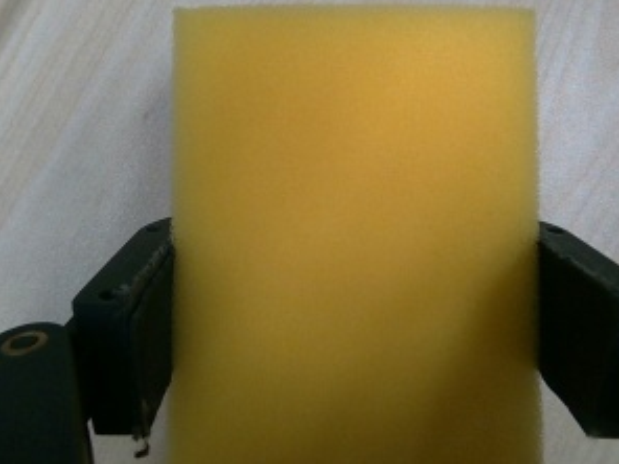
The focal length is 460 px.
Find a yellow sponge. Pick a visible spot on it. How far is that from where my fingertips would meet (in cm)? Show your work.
Where the fingertips would meet: at (346, 243), depth ≈ 11.4 cm
Yellow sponge: at (354, 226), depth ≈ 7.5 cm
Forward = object depth − fingertip depth = 7.5 − 11.4 = -3.9 cm
Right of the fingertips ≈ -0.2 cm
Down from the fingertips ≈ -0.5 cm
Distance = √(forward² + right² + down²) = √((-3.9)² + (-0.2)² + (-0.5)²) = 3.9 cm
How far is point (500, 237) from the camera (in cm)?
7.7
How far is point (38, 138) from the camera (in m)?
0.12
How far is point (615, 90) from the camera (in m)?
0.12
